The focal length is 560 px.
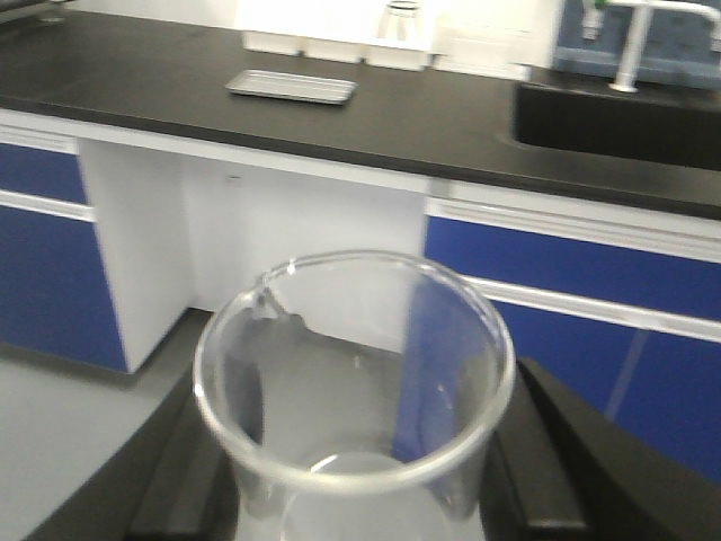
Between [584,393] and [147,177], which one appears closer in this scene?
[584,393]

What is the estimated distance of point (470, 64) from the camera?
1.366 meters

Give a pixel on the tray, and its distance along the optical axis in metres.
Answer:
[291,86], 1.150 metres

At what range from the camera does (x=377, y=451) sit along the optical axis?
0.458 feet

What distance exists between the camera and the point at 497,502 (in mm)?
87

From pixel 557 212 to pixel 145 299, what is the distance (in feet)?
3.246

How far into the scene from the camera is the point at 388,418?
138mm

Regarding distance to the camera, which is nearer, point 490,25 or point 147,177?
point 147,177

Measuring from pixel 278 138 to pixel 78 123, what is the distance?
0.379 metres

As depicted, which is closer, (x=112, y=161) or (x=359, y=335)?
(x=359, y=335)

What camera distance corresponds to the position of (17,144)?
1083mm

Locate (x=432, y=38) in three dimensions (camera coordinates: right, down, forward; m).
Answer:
(0.174, -0.517, 1.357)

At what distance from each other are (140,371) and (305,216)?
23.89 inches

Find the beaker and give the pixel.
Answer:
[355,373]

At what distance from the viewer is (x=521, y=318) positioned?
3.245 ft

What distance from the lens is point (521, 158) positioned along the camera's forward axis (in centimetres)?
91.5

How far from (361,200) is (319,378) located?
4.033ft

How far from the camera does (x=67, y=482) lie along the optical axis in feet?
3.944

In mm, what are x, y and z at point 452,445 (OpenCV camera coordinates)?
(14, 30, 87)
